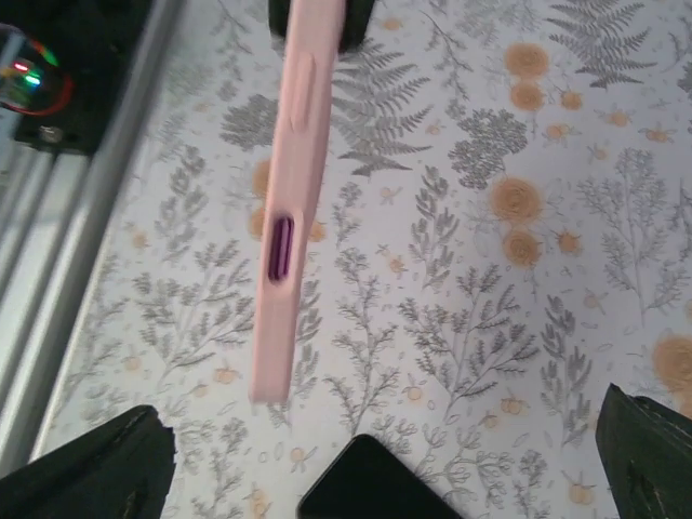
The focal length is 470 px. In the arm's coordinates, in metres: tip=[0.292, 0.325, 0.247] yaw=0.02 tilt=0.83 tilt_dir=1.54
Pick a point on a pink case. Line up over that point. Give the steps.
Pink case: at (285, 204)
Spot straight below the gripper: (378, 443)
Offset right in the picture ≈ -0.027 m
Offset up in the picture ≈ 0.055 m
Picture right, in the arm's axes = (cos(yaw), sin(yaw)) = (cos(0.02), sin(0.02)) = (1.000, 0.020)
Picture up, in the arm's axes = (-sin(yaw), cos(yaw)) = (-0.020, 1.000)
Move = offset right * picture right + offset up * picture up = -0.027 * (1.000, 0.020) + 0.055 * (-0.020, 1.000) = (-0.028, 0.054) m
New position = tip + move = (0.292, 0.325) + (-0.028, 0.054) = (0.264, 0.379) m
Distance to move = sqrt((-0.028)^2 + 0.054^2) = 0.061 m
Lined up to begin with (within 0.02 m)? 0.061 >= 0.02, so no
